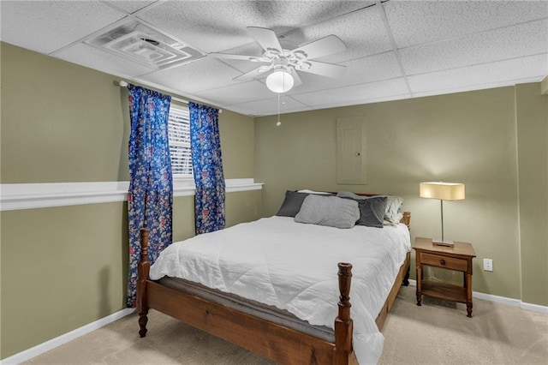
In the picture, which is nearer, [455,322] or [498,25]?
[498,25]

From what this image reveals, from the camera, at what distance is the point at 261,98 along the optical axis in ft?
11.3

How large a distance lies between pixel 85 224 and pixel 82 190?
30cm

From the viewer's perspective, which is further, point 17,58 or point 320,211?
point 320,211

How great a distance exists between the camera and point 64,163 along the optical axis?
7.45 feet

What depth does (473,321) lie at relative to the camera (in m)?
2.49

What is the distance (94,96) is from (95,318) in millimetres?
1999

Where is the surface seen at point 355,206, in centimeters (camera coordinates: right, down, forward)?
(92, 26, 305)

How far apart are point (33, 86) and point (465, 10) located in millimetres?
3016

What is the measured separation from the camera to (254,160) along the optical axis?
4.61 m

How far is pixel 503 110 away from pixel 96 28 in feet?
12.4

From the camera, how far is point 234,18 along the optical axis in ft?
5.41

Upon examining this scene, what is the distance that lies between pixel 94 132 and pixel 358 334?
8.63ft

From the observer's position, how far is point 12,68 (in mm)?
1987

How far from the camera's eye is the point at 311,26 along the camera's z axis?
1.73 meters

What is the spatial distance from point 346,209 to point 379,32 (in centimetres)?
176

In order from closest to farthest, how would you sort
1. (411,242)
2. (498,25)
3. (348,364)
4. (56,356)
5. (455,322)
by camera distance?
1. (348,364)
2. (498,25)
3. (56,356)
4. (455,322)
5. (411,242)

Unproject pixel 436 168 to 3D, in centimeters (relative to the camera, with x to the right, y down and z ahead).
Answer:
(191, -17, 319)

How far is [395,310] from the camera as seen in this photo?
106 inches

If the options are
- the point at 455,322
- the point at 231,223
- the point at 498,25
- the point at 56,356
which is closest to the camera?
the point at 498,25

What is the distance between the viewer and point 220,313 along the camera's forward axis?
1.85 metres

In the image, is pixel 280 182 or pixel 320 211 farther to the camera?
pixel 280 182

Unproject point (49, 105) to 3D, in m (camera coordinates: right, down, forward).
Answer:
(-1.80, -0.62, 2.18)
